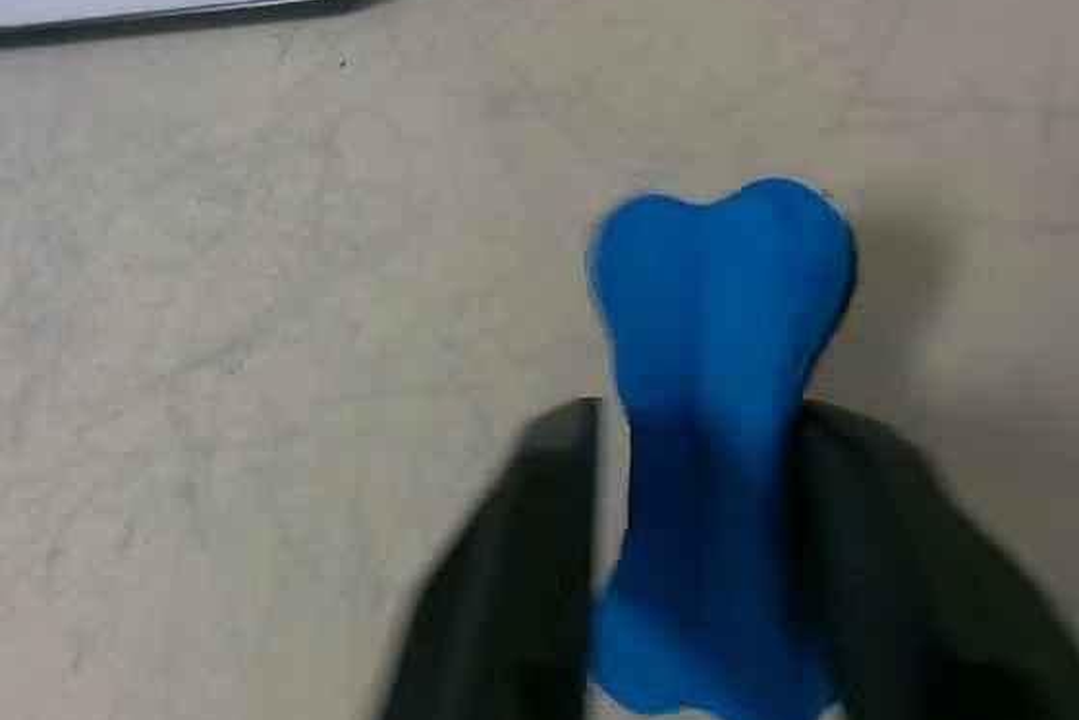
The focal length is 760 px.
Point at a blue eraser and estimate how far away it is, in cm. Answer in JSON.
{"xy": [722, 296], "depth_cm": 9.8}
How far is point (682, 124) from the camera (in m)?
0.142
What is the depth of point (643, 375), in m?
0.100
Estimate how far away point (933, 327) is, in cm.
12.5
